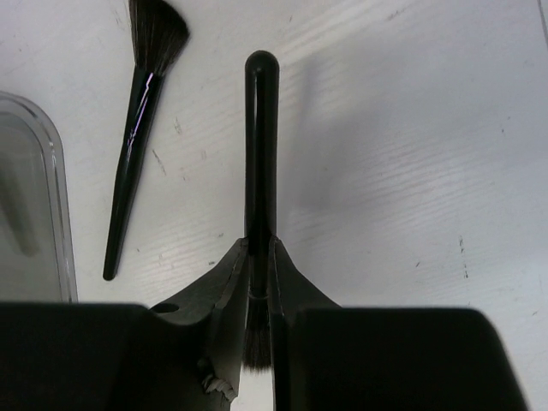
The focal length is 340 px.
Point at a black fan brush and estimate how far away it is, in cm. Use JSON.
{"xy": [261, 66], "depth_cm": 11.5}
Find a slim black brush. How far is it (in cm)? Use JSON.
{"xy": [160, 34], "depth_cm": 15.5}
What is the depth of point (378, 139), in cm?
16.2
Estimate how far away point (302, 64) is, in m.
0.16
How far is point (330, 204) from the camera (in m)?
0.18
